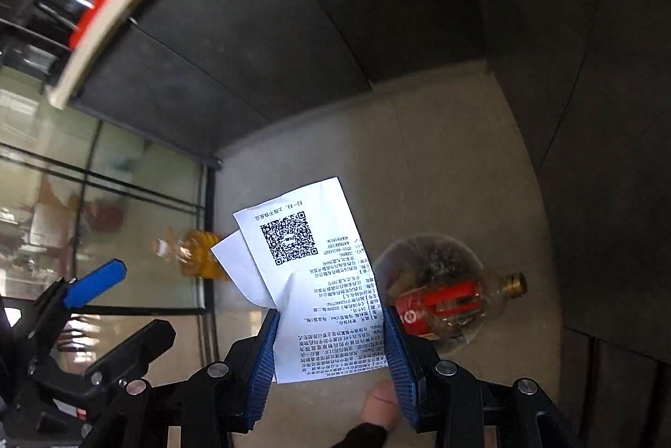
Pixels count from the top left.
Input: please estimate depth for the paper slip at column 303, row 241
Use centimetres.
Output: about 11.6 centimetres
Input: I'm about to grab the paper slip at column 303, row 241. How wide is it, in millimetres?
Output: about 43 millimetres
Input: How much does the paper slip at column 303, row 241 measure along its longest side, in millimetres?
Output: about 78 millimetres
